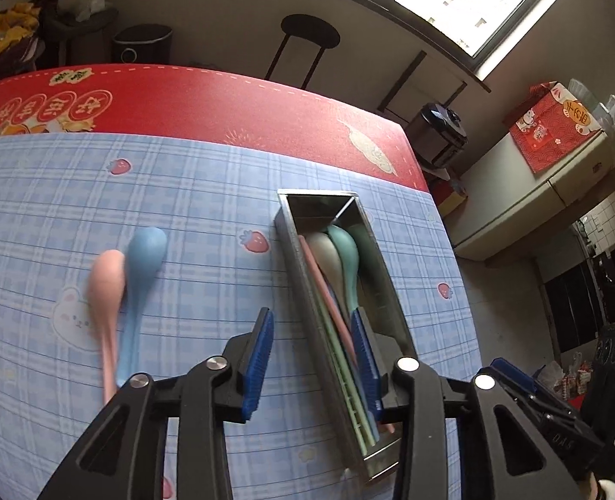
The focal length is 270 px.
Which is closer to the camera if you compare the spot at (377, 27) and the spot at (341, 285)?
Pretty sure it's the spot at (341, 285).
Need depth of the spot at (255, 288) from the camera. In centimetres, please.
Looks like 23.6 centimetres.
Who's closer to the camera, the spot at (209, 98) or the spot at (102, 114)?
The spot at (102, 114), I think.
